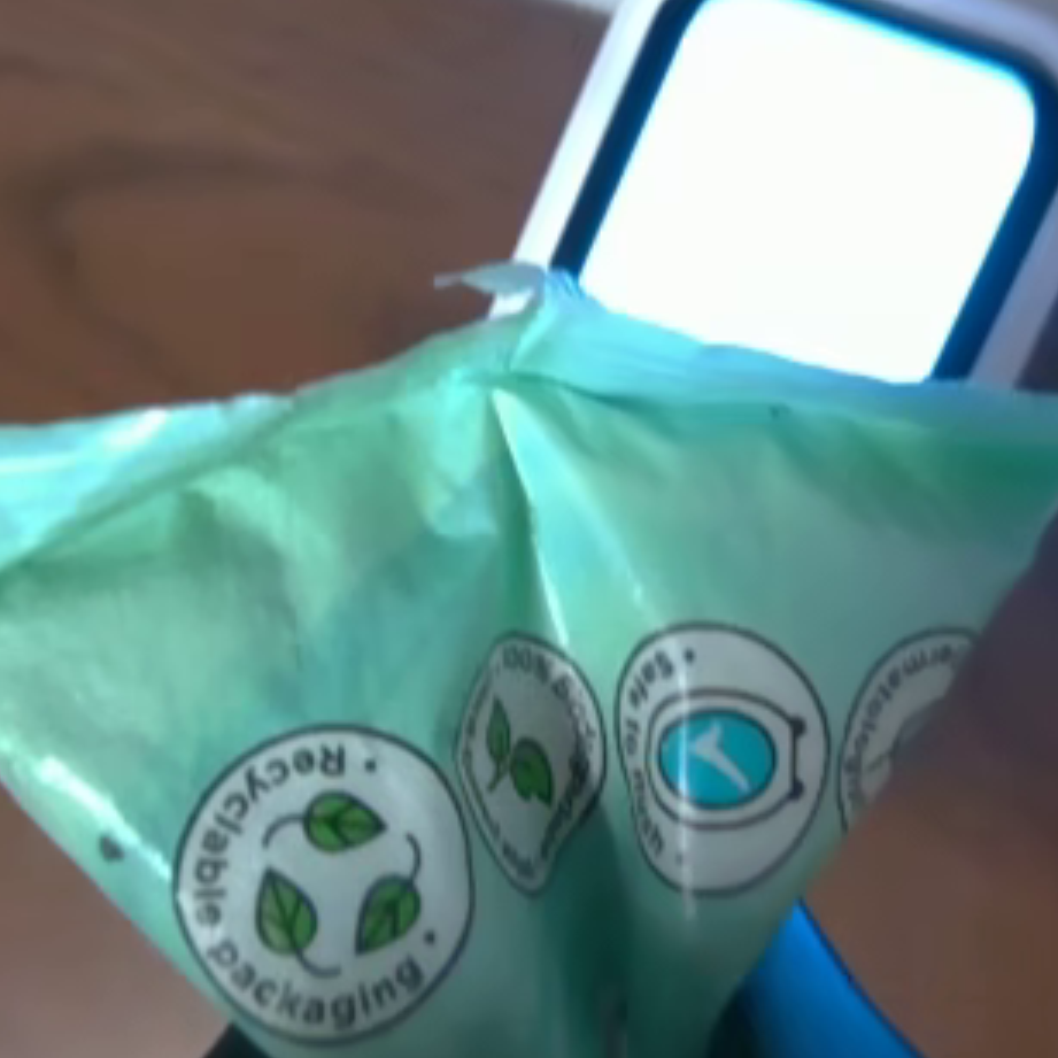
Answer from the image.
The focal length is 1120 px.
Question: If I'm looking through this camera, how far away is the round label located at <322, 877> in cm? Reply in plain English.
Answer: Around 5.7 centimetres.

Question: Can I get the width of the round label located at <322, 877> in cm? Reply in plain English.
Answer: 1.5 centimetres, roughly.

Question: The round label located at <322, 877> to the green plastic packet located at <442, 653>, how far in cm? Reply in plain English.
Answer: My estimate is 1.3 centimetres.

